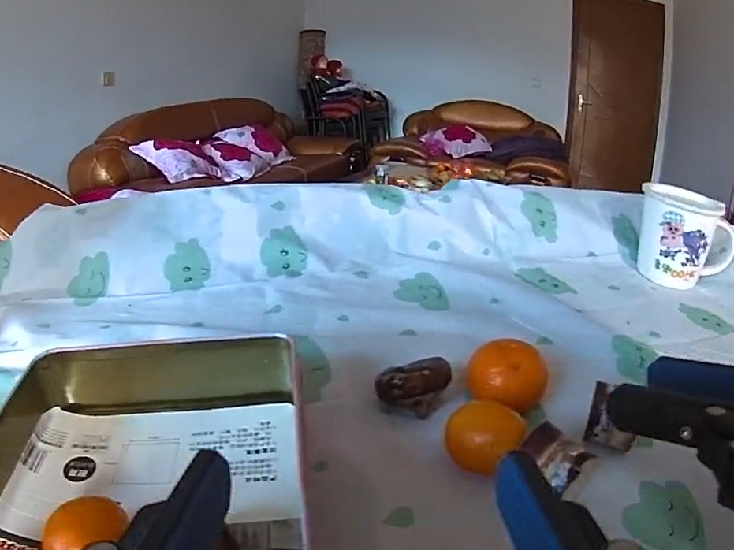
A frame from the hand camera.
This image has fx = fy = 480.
If a flashlight at the white cartoon mug were aimed straight at the brown date, which way across the photo would its beam point, right or left?
Left

If the brown date were moved to the other side of the white cartoon mug, which way would it travel in the picture, right or left?
Right

If a background remover erased everything farther away than the nearer of the white cartoon mug and the brown date, would the white cartoon mug survive?
No

